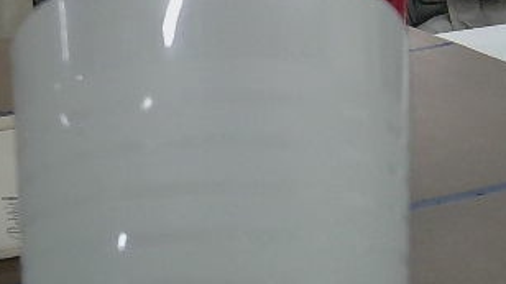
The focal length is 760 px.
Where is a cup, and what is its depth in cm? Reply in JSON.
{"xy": [160, 84], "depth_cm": 13.5}
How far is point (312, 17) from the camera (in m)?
0.141
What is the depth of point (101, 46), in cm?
14.1
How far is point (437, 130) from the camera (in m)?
0.773
